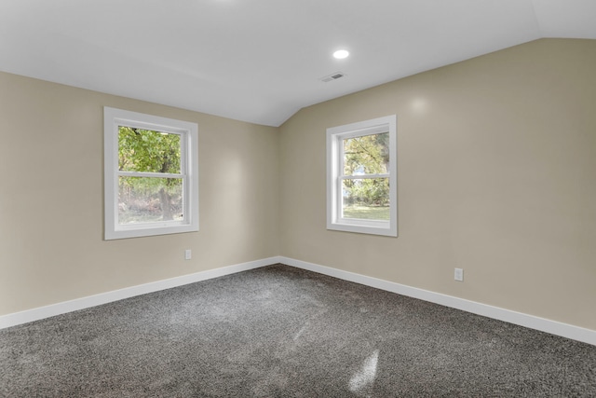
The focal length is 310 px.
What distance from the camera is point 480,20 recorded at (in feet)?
7.59

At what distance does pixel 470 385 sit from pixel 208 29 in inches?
122

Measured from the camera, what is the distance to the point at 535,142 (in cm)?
264

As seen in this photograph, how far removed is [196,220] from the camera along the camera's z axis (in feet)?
13.4

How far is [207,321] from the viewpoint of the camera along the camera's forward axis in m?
2.85

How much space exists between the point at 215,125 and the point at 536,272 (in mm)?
3979

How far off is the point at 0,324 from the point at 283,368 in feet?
8.55

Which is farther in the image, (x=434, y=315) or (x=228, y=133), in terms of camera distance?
(x=228, y=133)

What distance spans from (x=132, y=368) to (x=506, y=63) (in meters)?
3.91

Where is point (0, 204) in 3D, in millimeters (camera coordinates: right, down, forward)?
(-2656, 50, 2727)

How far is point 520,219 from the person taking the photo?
2729 mm

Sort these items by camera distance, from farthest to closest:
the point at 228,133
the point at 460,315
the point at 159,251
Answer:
the point at 228,133 → the point at 159,251 → the point at 460,315

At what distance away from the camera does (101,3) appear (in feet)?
6.79

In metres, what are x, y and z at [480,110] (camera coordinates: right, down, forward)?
(1.76, -0.85, 2.95)

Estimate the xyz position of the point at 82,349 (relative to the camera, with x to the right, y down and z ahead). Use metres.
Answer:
(-1.65, 1.15, 2.34)

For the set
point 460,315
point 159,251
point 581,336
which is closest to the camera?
point 581,336

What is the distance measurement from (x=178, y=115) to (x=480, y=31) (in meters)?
3.34

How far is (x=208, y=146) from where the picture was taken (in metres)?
4.21

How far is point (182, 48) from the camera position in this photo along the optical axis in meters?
2.75

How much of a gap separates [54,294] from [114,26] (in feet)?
8.33

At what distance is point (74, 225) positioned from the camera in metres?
3.11

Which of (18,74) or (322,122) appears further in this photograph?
(322,122)

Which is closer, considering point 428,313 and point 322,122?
point 428,313
